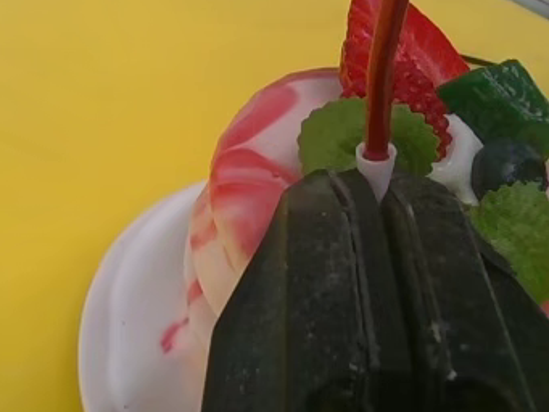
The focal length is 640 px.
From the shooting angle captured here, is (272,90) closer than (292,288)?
No

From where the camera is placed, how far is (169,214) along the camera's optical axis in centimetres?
17.8

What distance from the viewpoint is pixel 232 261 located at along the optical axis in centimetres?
11.9

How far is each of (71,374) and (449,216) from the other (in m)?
0.109

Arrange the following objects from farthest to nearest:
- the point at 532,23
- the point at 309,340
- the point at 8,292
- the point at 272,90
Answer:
1. the point at 532,23
2. the point at 8,292
3. the point at 272,90
4. the point at 309,340

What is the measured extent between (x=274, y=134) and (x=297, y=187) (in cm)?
4.3

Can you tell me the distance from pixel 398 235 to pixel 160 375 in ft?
0.293

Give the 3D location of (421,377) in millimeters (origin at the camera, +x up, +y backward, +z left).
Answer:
(-16, -60, -14)

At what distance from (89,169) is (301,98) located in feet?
0.312

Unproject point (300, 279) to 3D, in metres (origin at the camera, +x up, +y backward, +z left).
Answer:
(-0.007, -0.064, -0.003)

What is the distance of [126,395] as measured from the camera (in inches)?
5.62

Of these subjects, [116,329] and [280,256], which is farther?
[116,329]

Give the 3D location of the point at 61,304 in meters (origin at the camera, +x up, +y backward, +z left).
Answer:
(-0.025, -0.165, 0.053)

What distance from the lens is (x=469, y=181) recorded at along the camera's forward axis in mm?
112

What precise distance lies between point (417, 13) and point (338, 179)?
63 millimetres

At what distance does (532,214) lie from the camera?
106 millimetres

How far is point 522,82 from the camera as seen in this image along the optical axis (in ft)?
0.400

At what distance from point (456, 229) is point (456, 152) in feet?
0.144

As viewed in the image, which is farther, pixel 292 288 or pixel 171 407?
pixel 171 407

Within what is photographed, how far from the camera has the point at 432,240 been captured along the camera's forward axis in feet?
0.231

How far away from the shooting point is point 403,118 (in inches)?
4.21

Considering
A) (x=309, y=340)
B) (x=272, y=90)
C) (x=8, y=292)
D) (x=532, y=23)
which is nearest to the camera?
(x=309, y=340)

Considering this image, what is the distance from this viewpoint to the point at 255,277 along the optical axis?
2.66 inches
